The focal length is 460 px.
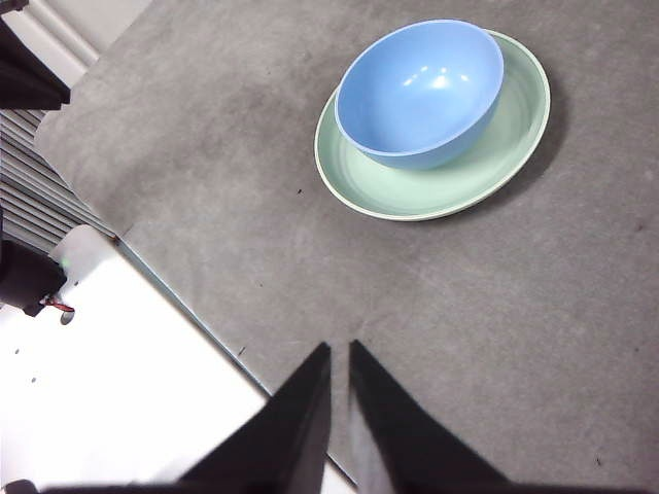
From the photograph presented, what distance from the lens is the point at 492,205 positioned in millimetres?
363

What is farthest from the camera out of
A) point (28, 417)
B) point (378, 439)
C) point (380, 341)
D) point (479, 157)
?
point (28, 417)

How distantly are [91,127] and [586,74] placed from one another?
593 mm

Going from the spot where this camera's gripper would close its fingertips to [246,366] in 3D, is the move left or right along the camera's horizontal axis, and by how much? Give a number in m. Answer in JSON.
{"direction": "left", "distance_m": 0.076}

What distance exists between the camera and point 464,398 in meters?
0.31

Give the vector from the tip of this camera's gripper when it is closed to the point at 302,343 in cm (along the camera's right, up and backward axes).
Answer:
(-3.0, -4.9, -25.1)

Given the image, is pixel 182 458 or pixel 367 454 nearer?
pixel 367 454

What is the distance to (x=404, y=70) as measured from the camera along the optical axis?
421 millimetres

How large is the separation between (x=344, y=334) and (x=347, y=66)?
0.959 feet

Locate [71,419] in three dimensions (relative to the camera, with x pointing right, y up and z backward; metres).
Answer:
(-0.244, -0.160, -0.428)

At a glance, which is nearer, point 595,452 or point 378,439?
point 378,439

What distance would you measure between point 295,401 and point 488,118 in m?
0.31

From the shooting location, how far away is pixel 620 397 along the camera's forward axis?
0.28 metres

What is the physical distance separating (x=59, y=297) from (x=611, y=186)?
53.2cm

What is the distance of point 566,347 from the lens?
11.86 inches

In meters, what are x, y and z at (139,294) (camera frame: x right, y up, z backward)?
(-0.197, -0.049, -0.464)

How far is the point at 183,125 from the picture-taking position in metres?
0.56

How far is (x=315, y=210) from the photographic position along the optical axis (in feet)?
1.41

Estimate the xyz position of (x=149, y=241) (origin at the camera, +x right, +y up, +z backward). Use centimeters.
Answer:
(-19.8, 0.4, -49.2)

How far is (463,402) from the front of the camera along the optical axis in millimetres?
311

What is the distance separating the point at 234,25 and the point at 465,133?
1.345 feet

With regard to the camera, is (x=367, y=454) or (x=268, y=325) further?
(x=268, y=325)

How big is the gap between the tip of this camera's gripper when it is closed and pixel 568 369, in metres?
0.23

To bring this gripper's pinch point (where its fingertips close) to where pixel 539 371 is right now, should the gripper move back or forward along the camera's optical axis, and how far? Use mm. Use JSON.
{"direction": "forward", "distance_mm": 179}

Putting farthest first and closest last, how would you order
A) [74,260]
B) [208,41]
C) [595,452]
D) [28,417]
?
[208,41], [74,260], [28,417], [595,452]

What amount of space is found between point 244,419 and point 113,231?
0.28m

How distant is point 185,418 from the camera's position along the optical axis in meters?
0.38
